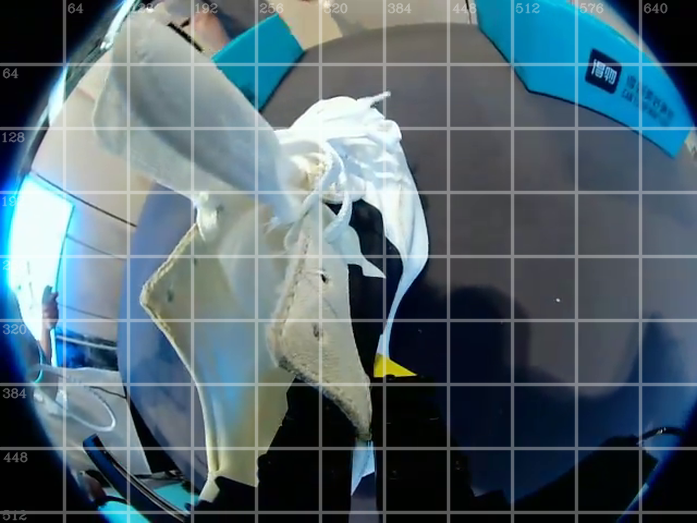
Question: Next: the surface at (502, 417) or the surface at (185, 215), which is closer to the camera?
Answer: The surface at (502, 417)

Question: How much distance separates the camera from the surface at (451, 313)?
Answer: 0.141m

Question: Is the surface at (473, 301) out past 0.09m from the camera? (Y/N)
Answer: Y

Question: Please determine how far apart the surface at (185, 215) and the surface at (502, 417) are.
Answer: 0.477m

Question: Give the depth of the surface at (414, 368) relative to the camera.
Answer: 0.140m

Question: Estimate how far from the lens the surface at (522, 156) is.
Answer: 0.148m

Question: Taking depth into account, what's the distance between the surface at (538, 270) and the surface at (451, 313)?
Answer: 0.072m

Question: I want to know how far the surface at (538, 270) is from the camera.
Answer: 0.126m

